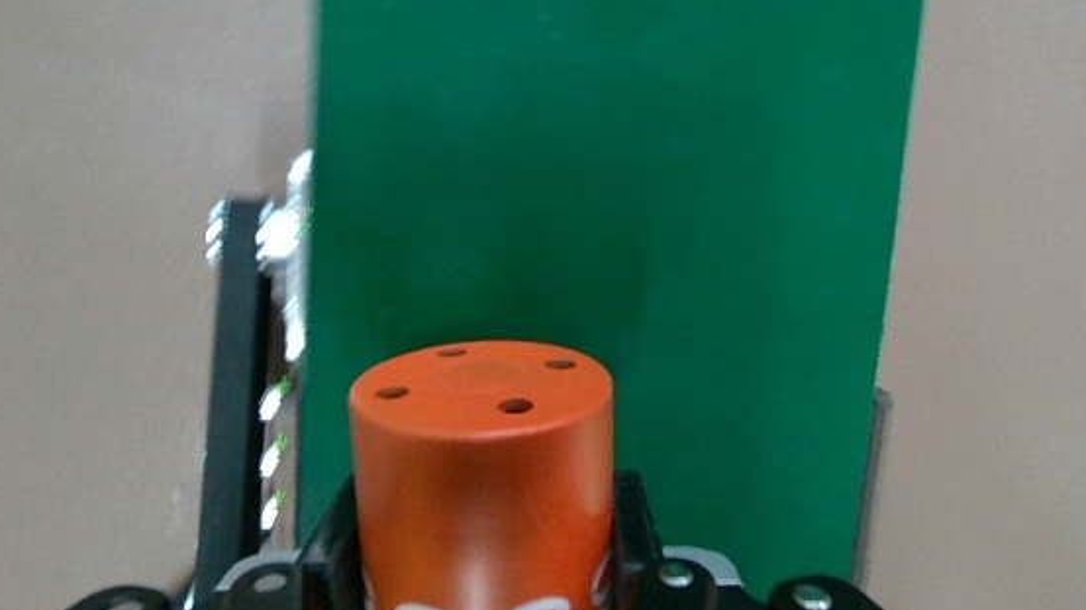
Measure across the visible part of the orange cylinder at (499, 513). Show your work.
Actual span ≈ 4.1 cm
Edges: (359, 513), (610, 513)
Span in pixels = 610 − 359 = 251 px
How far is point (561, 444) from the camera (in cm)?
11.6
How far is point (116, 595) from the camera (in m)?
0.107
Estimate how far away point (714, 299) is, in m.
0.189
